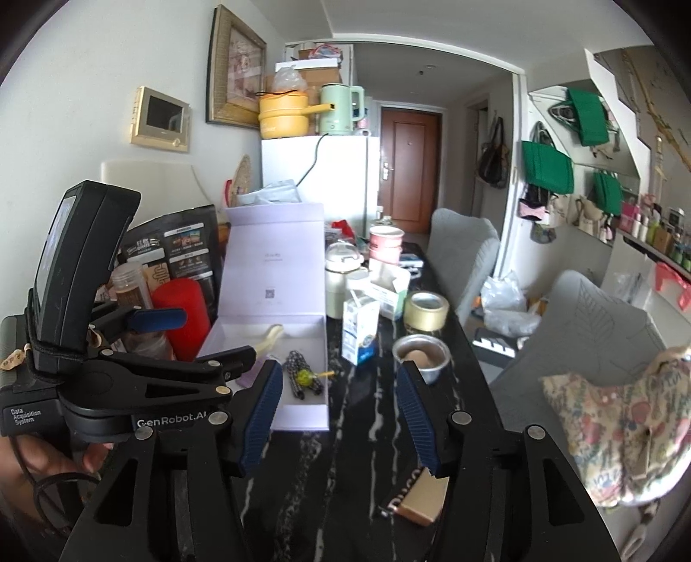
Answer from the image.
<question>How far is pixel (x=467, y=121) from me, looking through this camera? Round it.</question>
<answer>238 cm.</answer>
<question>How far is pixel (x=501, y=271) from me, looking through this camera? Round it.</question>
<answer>184 cm.</answer>
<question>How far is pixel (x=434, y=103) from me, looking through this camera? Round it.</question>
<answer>281 cm.</answer>
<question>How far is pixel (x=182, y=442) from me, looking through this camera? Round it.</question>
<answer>7 cm.</answer>
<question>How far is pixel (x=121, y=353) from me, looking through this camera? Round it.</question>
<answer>10 cm.</answer>
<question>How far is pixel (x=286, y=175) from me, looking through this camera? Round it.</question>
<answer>105 cm.</answer>
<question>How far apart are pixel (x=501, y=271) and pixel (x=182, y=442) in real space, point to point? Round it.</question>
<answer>223 cm.</answer>
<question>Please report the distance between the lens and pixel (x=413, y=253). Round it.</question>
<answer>100 cm.</answer>
